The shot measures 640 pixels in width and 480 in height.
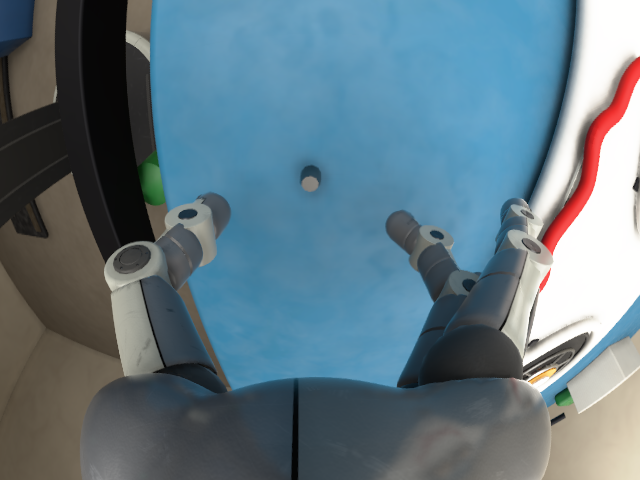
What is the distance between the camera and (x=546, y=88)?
0.14 metres

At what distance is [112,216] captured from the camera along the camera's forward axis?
0.804ft

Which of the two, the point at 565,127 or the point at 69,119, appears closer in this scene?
the point at 565,127

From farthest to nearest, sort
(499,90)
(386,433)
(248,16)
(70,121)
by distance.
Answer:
(70,121)
(499,90)
(248,16)
(386,433)

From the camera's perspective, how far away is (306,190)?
18.4 centimetres

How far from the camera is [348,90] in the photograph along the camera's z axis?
158 mm

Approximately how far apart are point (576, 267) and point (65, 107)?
620 millimetres

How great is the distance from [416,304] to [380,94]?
227mm

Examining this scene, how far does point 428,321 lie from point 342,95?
149 millimetres

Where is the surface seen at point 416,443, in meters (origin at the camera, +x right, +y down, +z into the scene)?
(0.012, 0.025, 0.024)

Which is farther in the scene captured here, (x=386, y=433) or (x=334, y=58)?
(x=334, y=58)

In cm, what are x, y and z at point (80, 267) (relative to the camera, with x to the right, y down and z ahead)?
(-168.7, 19.4, 130.0)

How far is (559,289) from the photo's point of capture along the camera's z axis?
9.42 inches

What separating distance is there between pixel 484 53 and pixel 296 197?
18.9 cm

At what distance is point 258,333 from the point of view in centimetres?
32.0

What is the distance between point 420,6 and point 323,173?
14.7cm

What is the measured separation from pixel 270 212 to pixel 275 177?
0.105 feet

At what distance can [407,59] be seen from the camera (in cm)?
14.2

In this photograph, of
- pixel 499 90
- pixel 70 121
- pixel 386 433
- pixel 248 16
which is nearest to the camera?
pixel 386 433

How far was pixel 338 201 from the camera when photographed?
0.21 metres

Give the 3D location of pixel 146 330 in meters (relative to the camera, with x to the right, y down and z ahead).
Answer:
(-0.053, 0.027, 0.064)

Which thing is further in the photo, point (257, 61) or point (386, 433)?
point (257, 61)

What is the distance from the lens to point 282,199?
0.21 metres
